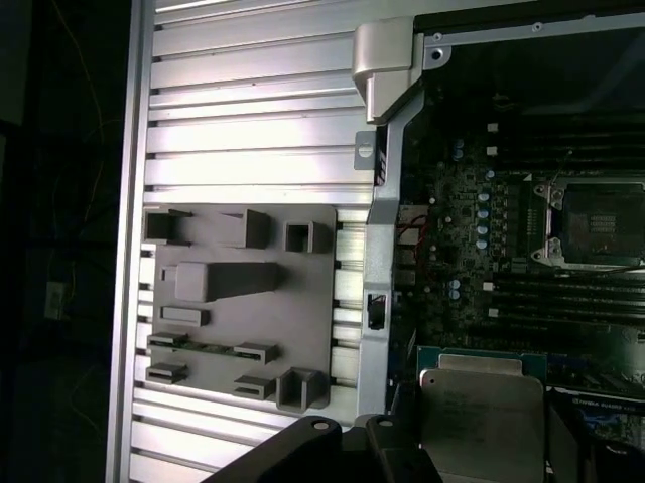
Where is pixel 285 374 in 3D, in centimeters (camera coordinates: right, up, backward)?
(-2.8, -10.2, -32.4)

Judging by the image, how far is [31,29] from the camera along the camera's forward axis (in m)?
1.56

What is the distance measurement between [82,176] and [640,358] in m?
1.70

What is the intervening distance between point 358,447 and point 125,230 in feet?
1.17

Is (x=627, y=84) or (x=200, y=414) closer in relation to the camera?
(x=627, y=84)

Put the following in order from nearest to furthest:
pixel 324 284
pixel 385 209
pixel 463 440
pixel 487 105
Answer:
1. pixel 463 440
2. pixel 385 209
3. pixel 487 105
4. pixel 324 284

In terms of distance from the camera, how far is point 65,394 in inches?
59.44

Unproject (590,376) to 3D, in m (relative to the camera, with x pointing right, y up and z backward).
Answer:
(0.166, -0.079, -0.244)

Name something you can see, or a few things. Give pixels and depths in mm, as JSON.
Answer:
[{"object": "cpu", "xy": [483, 408], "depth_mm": 148}]

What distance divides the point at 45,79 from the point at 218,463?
1.78 metres

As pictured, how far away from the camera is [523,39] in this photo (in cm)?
17.8

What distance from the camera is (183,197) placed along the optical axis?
386mm

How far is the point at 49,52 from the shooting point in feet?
5.12

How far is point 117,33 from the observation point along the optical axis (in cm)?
148.4

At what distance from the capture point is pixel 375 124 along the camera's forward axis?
208mm

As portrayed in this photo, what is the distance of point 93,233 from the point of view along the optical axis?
1475mm

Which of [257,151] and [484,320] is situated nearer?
[484,320]

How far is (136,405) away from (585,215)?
419 mm
